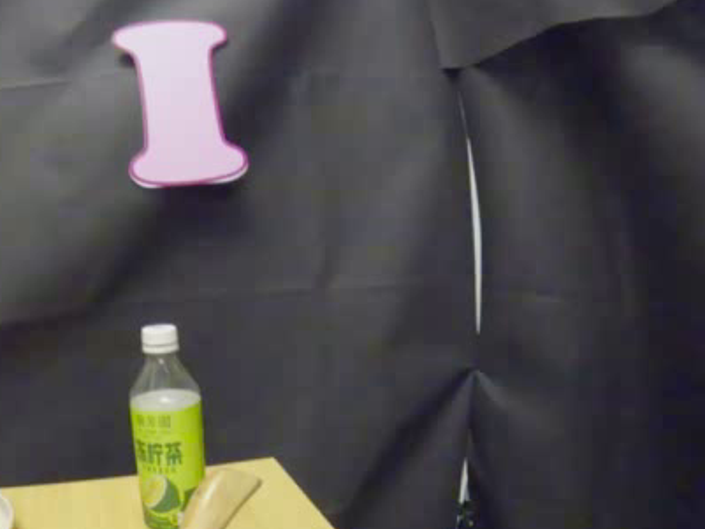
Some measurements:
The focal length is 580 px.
Which of these is closer to the viewer: the point at (58, 406) or the point at (308, 155)? Answer in a sentence. The nearer to the camera, of the point at (58, 406) and the point at (308, 155), is the point at (58, 406).
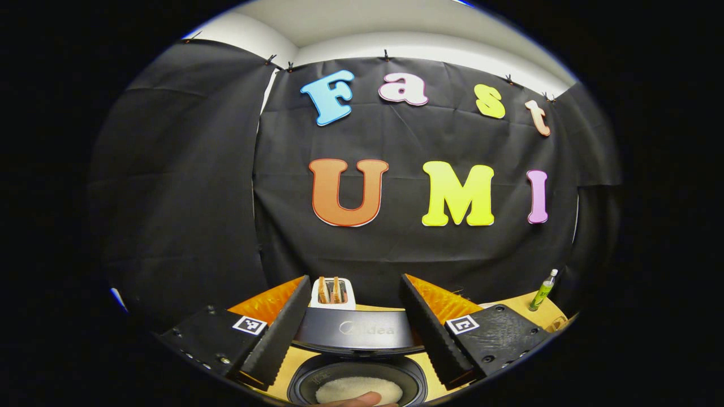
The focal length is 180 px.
Which of these is closer to the viewer: the point at (246, 87) or the point at (435, 326)? Answer in a sentence. The nearer to the camera, of the point at (246, 87) and the point at (435, 326), is the point at (435, 326).
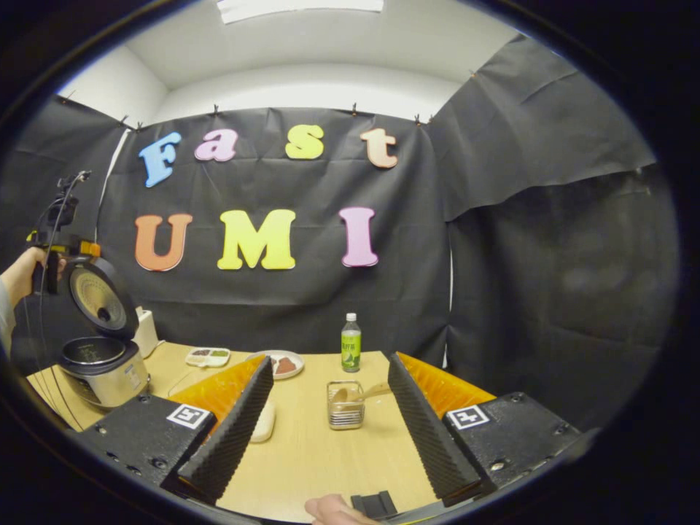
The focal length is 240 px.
Which of these is closer to the viewer: the point at (286, 339) or the chopstick holder seen at (345, 406)? Answer in a sentence. The nearer to the camera, of the point at (286, 339) and the chopstick holder seen at (345, 406), is the chopstick holder seen at (345, 406).
